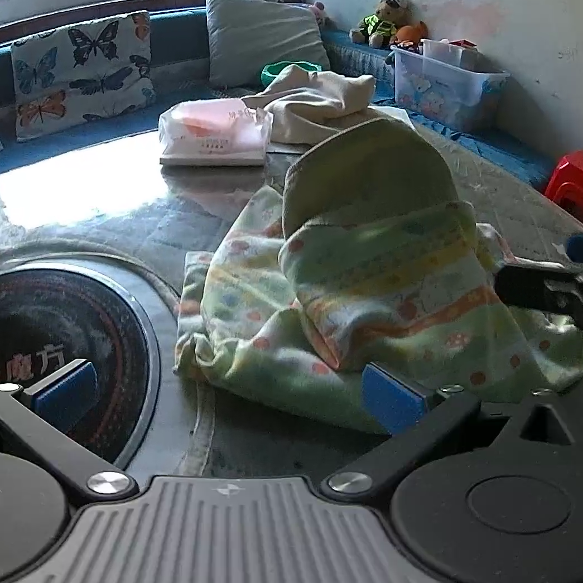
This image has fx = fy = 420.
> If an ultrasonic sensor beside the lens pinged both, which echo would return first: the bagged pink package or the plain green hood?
The plain green hood.
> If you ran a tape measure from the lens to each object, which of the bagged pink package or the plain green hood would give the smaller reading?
The plain green hood.
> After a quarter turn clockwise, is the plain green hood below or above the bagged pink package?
Below.
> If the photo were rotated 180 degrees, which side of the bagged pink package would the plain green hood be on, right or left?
Left.
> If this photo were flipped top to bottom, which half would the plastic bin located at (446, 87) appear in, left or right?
Right.
